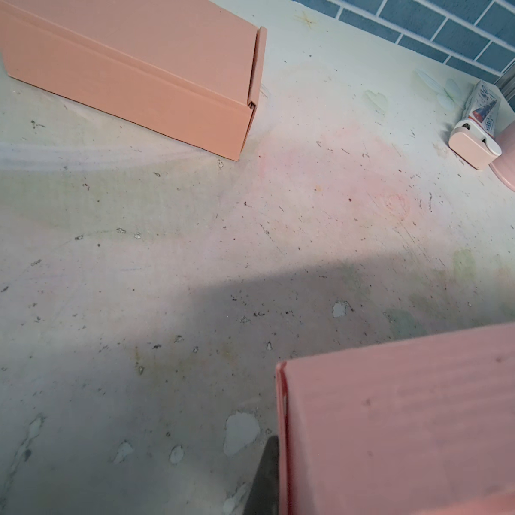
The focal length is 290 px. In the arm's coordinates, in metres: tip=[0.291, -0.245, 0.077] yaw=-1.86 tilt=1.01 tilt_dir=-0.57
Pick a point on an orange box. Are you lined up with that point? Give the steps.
Orange box: pixel (162, 63)
Going straight down, the gripper lands at: (285, 449)
Gap right in the image ≈ -0.072 m
Gap up in the image ≈ 0.202 m
Image right, in the arm's axes = (cos(yaw), sin(yaw)) = (cos(-1.86), sin(-1.86)) = (-0.285, -0.958)
Image up, in the arm's axes = (-sin(yaw), cos(yaw)) = (0.958, -0.285)
Move = gap right × image right + gap up × image up = -0.072 × (-0.285, -0.958) + 0.202 × (0.958, -0.285) = (0.214, 0.011) m
Target = tip + move = (0.291, -0.245) + (0.214, 0.011) = (0.505, -0.234) m
Length of the move = √(0.214² + 0.011²) = 0.214 m
Lined up (within 0.02 m)? 0.214 ≥ 0.02, so no
